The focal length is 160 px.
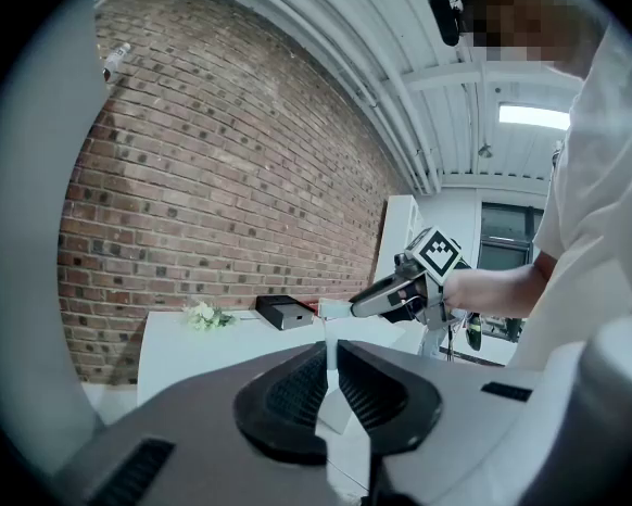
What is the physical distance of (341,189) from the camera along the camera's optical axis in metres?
1.200

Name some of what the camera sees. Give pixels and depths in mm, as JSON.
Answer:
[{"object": "tape", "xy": [331, 355], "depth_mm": 103}]

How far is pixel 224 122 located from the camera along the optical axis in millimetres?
591

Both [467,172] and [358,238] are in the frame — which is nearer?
[358,238]

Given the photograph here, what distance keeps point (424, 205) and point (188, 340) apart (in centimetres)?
329.8

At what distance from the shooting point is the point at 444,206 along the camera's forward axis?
2.253 m

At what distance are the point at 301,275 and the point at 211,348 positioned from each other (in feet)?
2.208

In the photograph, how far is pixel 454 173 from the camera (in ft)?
6.832

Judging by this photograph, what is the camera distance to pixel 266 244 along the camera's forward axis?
85.2 centimetres

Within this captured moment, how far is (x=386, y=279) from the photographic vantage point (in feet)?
0.945

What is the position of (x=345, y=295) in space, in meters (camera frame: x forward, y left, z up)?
(1.427, -0.266, -0.387)

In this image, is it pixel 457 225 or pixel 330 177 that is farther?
pixel 457 225

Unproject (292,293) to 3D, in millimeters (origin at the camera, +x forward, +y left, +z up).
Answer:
(1011, 148, -256)

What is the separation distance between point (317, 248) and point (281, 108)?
2.946ft

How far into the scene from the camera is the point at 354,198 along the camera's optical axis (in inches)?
52.23

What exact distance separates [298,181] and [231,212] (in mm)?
425

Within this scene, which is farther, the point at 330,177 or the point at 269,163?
the point at 330,177

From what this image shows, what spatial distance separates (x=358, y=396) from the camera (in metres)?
0.077
